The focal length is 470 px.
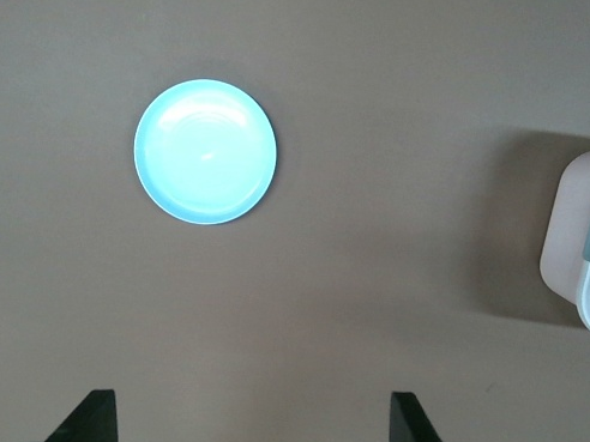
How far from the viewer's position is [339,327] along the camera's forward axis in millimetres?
658

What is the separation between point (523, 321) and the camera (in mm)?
661

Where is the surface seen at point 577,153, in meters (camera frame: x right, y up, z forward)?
(0.376, 0.089, 0.630)

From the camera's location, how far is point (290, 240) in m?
0.640

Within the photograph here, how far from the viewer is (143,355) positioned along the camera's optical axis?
0.660m

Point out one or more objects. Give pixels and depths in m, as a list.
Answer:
- blue plate [206,151]: 0.614 m

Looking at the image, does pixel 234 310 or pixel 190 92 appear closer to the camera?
pixel 190 92

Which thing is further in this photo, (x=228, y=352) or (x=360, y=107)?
(x=228, y=352)

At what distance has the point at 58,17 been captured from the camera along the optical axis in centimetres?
59.7

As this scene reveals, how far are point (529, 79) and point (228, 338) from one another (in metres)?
0.534

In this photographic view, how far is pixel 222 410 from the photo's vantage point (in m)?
0.673

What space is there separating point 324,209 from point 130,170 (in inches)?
10.54

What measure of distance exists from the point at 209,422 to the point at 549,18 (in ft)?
2.364

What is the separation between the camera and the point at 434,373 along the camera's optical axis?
2.197 feet

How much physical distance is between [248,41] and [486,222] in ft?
1.304

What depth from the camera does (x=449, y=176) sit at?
2.073 feet

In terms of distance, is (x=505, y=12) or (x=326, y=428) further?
(x=326, y=428)

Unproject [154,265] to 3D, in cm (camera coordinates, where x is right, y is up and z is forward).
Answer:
(-19.7, -6.2, 64.2)
